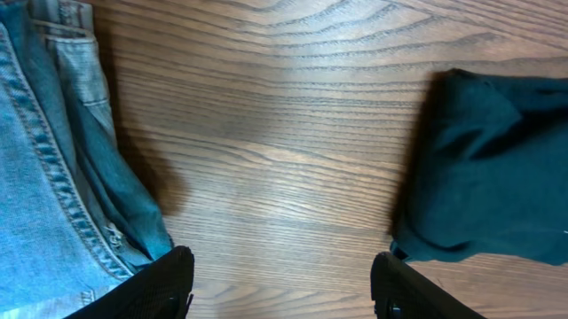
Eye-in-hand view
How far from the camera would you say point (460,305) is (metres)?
Roughly 0.060 metres.

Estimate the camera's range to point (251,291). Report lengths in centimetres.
I'd estimate 30.6 centimetres.

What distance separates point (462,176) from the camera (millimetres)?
Around 229 millimetres.

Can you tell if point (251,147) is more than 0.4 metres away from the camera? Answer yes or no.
no

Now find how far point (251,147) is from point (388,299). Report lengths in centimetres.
It's about 17.2 centimetres.

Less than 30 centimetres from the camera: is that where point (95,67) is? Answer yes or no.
yes

